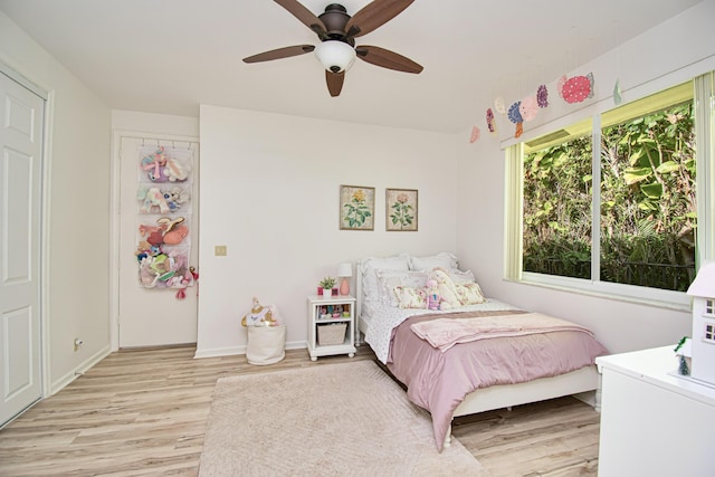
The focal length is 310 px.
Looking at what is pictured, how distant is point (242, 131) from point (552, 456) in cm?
389

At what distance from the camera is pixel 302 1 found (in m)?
1.88

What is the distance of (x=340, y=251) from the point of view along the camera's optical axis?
12.6 ft

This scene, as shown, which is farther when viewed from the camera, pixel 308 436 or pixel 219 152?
pixel 219 152

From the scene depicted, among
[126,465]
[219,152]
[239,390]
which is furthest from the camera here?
[219,152]

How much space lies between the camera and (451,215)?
4.29m

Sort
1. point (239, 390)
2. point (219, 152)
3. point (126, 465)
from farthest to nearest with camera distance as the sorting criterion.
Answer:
point (219, 152) > point (239, 390) > point (126, 465)

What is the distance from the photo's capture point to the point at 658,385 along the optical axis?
114cm

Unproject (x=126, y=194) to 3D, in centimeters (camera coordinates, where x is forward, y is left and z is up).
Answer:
(359, 264, 50)

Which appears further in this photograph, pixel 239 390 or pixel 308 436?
pixel 239 390

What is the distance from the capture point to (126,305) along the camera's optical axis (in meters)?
3.59

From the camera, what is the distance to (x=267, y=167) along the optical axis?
11.9ft

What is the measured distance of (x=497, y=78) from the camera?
9.23 feet

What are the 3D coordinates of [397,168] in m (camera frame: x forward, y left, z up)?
(4.05, -0.51, 0.91)

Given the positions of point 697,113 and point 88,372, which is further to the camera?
point 88,372

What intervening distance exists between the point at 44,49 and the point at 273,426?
10.9 feet

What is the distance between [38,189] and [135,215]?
1.18 m

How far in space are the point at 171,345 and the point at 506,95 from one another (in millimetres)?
4563

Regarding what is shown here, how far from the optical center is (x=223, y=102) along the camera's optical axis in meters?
3.34

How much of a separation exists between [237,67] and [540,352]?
321 cm

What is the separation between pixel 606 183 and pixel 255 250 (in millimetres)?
3396

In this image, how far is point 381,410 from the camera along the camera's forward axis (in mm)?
2322

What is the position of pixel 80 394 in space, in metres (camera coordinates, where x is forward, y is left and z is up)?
(2.54, 2.24, -1.27)
